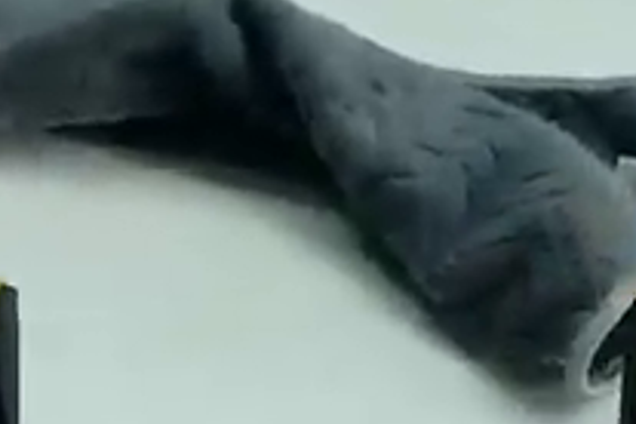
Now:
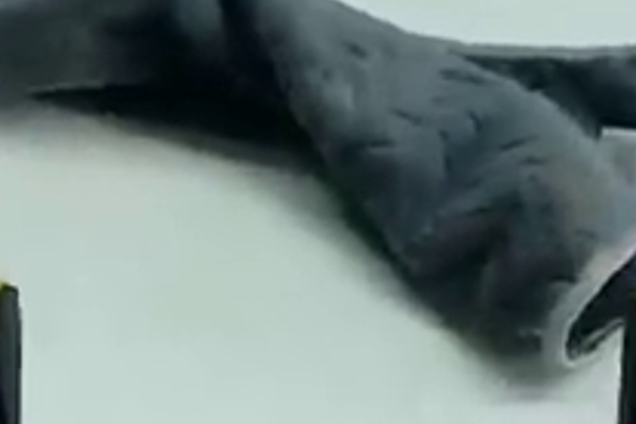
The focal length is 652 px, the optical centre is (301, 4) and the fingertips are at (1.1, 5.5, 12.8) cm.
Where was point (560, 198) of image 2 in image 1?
[581, 227]
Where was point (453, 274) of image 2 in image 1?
[473, 304]
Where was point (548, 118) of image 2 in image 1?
[567, 149]
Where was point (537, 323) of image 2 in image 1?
[559, 353]
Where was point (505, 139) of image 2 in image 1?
[527, 171]
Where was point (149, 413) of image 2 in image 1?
out of view
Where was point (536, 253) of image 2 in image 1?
[559, 285]
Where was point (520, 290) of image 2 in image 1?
[542, 319]
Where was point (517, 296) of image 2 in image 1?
[538, 325]
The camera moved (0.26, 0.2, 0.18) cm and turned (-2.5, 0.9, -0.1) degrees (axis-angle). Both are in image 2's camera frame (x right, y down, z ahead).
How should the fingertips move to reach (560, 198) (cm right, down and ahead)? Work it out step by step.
In image 1: (581, 227)
Lens distortion: too large to triangulate
Depth by eye ≈ 18.0 cm
Right of the camera ≈ 7.9 cm
Down from the camera ≈ 5.9 cm
From the fingertips = (right, down, depth) − fingertips = (7.9, 5.9, 18.0) − (1.1, 5.5, 12.8) = (6.8, 0.4, 5.2) cm
Between the fingers? no
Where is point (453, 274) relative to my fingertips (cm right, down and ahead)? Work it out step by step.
In image 1: (473, 304)
Lens distortion: too large to triangulate
Depth by eye ≈ 19.7 cm
Right of the camera ≈ 5.0 cm
Down from the camera ≈ 8.9 cm
From the fingertips = (right, down, depth) − fingertips = (5.0, 8.9, 19.7) − (1.1, 5.5, 12.8) = (3.9, 3.4, 6.9) cm
Between the fingers? no
